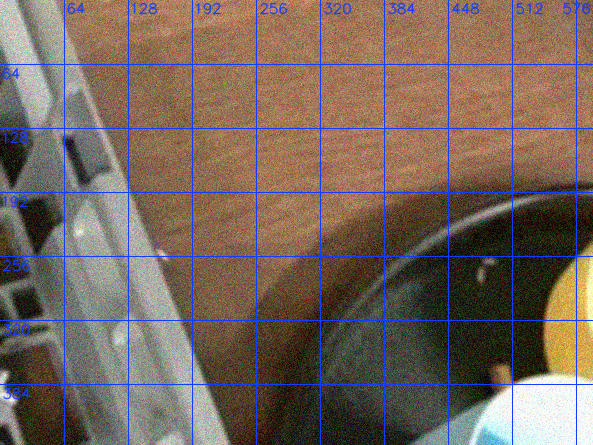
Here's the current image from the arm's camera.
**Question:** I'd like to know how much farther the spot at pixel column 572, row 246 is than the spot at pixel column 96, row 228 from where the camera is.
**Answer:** 169 mm

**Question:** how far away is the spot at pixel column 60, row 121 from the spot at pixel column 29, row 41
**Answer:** 40 mm

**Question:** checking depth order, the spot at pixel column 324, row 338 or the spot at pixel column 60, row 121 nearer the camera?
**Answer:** The spot at pixel column 60, row 121

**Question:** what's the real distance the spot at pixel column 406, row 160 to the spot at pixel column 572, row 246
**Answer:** 83 mm

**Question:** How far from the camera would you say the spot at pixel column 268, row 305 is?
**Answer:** 428 mm

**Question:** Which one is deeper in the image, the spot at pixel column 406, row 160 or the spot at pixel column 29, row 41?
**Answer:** The spot at pixel column 406, row 160

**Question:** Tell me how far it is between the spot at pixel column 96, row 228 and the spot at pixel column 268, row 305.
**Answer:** 120 mm

